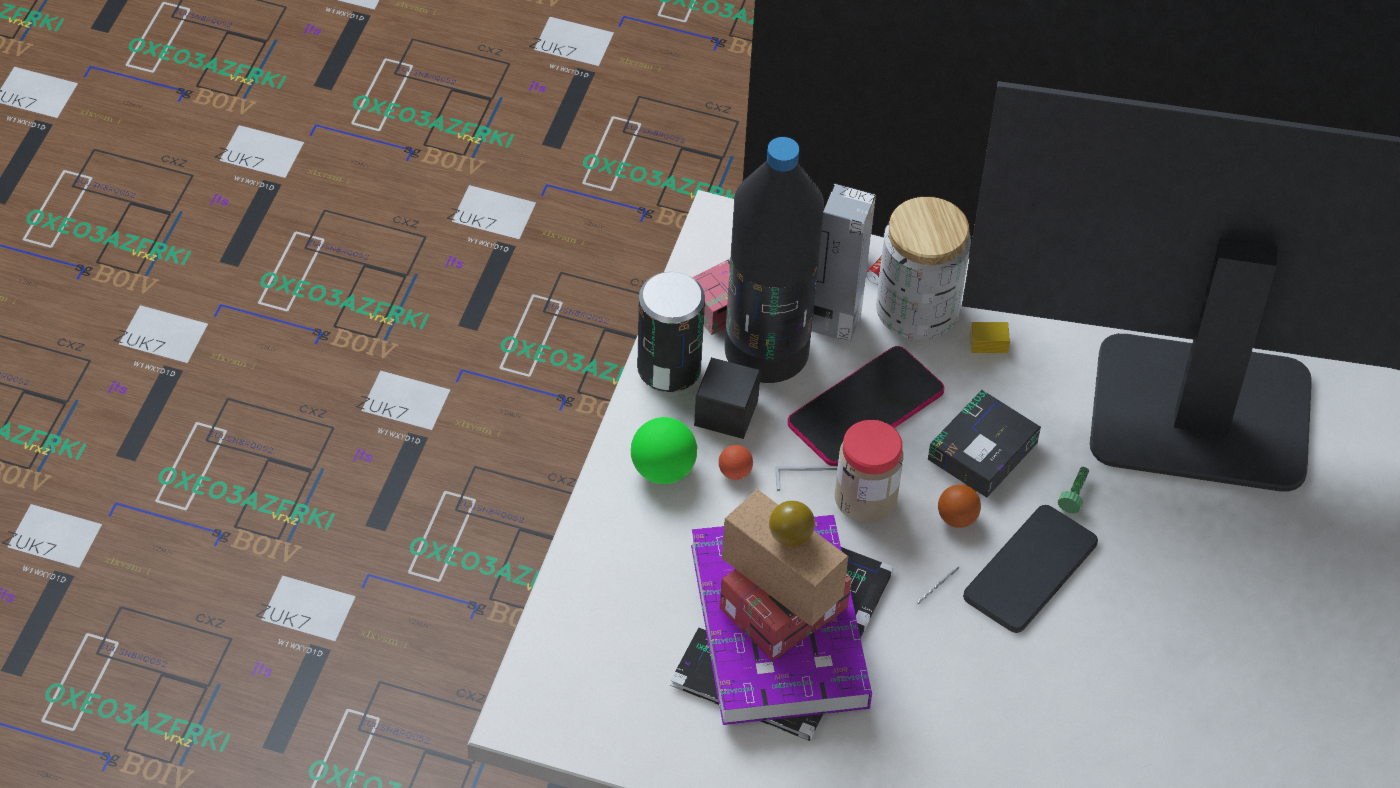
how far is it the ball at column 663, row 450 to the jar at column 869, row 471
1) 0.1m
2) 0.2m
2
From the camera, how far is the box at column 843, row 262?
1) 1.6m
2) 3.1m
3) 0.8m
4) 0.4m
2
How far off is the ball at column 663, row 450 from whoever took this picture?
1) 3.0m
2) 4.7m
1
Give me the depth of the bolt at column 1072, row 496.
1) 4.4m
2) 3.0m
2
does the spot at pixel column 441, row 447 exceed 3m in distance from the camera
1) No
2) Yes
2
In this picture, how far from the camera is the spot at pixel column 1283, row 449?
1) 3.1m
2) 1.9m
3) 1.2m
1
Check if the spot at pixel column 740, row 153 is closer to camera than the spot at pixel column 1390, row 237.
1) No
2) Yes
1
How far do you reckon the box at column 843, row 262 is from the bolt at column 1072, row 496?
1) 0.3m
2) 0.6m
1
